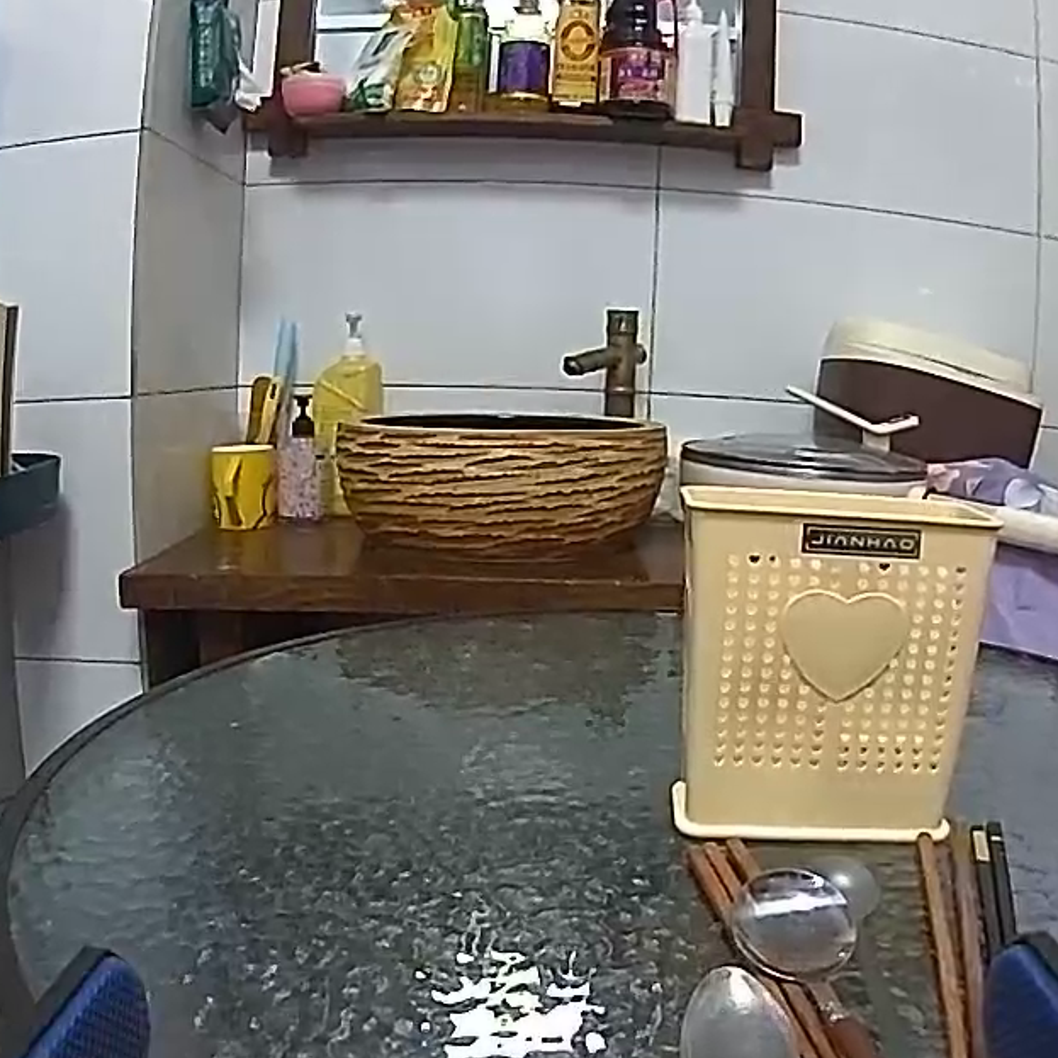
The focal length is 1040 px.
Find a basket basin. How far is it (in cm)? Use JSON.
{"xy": [506, 474], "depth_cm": 106.3}
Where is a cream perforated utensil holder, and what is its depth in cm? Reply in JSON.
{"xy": [829, 678], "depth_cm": 46.2}
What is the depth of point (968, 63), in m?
1.350
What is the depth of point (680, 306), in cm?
144.7
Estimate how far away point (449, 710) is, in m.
0.663
